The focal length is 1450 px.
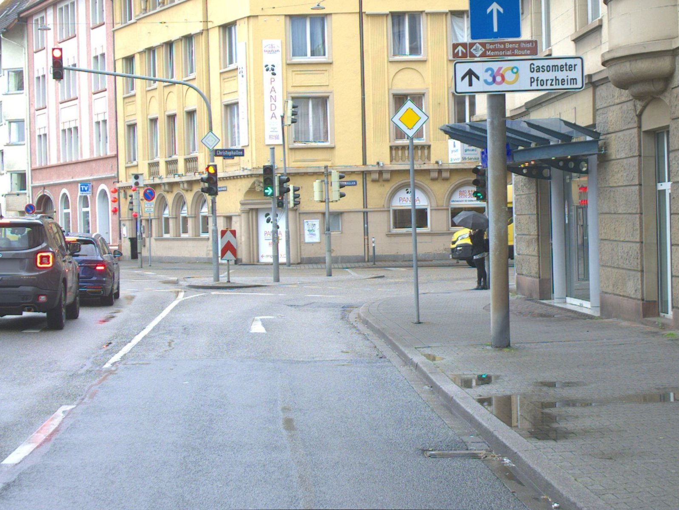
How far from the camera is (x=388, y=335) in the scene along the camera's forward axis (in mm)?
20465

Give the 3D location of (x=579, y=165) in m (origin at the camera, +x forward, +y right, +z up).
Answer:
(25.58, 4.22, 1.56)

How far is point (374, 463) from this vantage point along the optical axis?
986 cm

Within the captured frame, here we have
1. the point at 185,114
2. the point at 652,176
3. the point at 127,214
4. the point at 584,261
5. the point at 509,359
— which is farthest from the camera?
the point at 127,214

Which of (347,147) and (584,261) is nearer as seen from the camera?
(584,261)

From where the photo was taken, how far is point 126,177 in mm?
72502

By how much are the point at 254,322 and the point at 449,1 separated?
36.2 meters

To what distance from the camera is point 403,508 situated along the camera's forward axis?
327 inches

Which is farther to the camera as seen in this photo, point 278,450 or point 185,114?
point 185,114

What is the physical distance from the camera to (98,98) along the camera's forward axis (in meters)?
75.9

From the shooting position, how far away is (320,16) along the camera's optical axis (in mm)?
57221

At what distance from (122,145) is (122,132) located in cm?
117

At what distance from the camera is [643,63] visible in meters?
18.3

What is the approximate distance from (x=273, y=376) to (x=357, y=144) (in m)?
42.3

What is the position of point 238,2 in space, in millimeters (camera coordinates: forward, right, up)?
(59174, -4113, 10213)

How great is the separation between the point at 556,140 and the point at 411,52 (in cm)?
3575

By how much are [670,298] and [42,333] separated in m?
8.62

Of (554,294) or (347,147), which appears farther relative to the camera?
(347,147)

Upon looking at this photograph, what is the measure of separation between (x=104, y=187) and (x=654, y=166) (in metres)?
58.0

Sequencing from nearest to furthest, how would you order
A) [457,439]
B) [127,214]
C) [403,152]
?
[457,439], [403,152], [127,214]

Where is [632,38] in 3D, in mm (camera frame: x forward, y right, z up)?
(18429, 3717, 2718)

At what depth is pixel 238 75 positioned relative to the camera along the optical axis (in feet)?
195

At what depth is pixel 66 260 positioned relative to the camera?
20.9 metres
